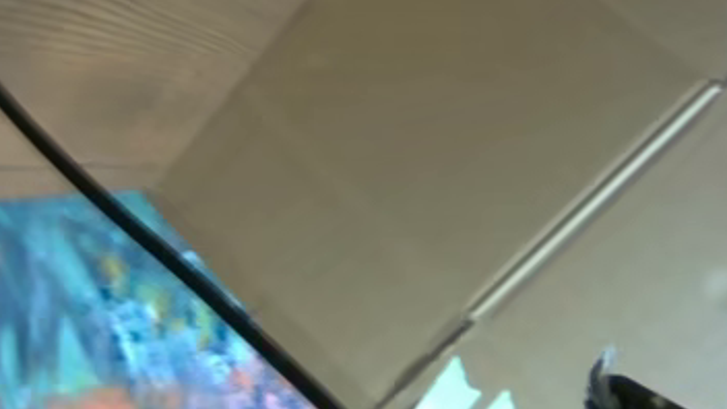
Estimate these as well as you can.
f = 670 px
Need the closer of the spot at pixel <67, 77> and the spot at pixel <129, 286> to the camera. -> The spot at pixel <67, 77>.
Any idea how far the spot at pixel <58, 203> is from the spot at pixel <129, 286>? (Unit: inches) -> My estimate is 7.1 in.
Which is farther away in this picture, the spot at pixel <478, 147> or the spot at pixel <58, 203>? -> The spot at pixel <58, 203> lies farther out.
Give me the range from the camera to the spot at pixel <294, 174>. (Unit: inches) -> The depth is 35.1 in.
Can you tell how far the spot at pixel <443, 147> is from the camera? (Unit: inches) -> Estimated at 33.0 in.
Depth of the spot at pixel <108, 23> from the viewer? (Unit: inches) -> The camera is 23.1 in from the spot at pixel <108, 23>.
